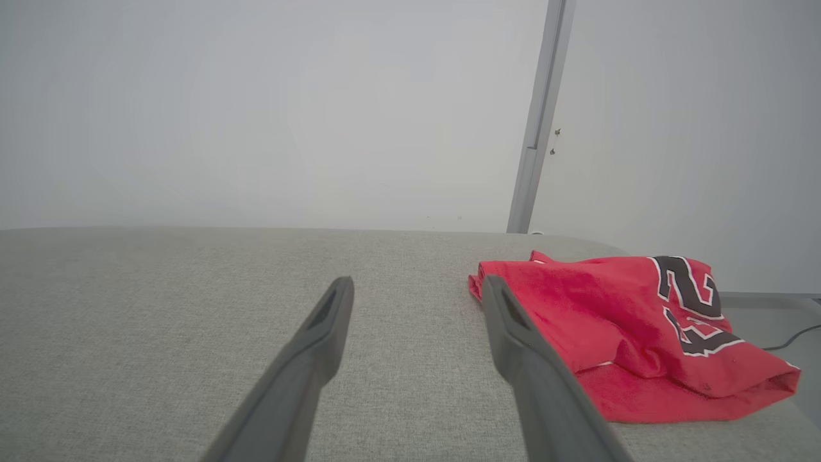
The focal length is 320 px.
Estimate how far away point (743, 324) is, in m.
0.81
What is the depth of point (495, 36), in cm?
53.0
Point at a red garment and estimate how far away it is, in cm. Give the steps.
Pixel: (634, 326)
Edges: (631, 422), (637, 257)
Size in the image = √((637 - 631)² + (422 - 257)²) = 165 px
Physical size ≈ 13.5 cm
Depth = focal length × physical size / size in the image = 320 × 13.5 / 165 = 26.2 cm
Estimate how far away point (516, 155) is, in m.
0.62
